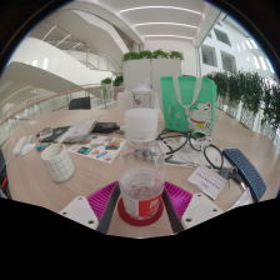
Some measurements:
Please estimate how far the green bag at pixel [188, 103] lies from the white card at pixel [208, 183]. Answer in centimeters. 31.3 cm
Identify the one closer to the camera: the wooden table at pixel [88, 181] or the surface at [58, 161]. The surface at [58, 161]
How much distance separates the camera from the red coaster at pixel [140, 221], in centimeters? 14.8 cm
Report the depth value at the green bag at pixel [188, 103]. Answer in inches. 15.4 in
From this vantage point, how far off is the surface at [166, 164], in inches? 11.4 in
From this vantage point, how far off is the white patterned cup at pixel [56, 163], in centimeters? 19.0 cm
